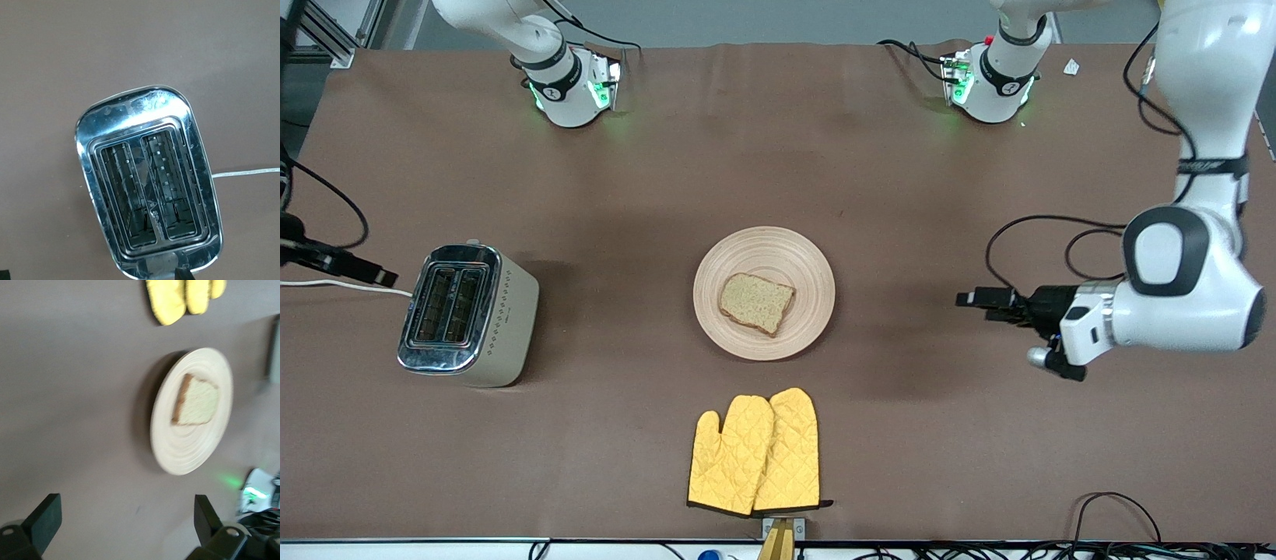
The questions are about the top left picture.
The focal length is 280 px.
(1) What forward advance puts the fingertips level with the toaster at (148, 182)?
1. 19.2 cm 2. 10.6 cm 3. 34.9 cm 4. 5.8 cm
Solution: 1
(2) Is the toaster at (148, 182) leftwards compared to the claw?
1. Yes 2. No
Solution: 2
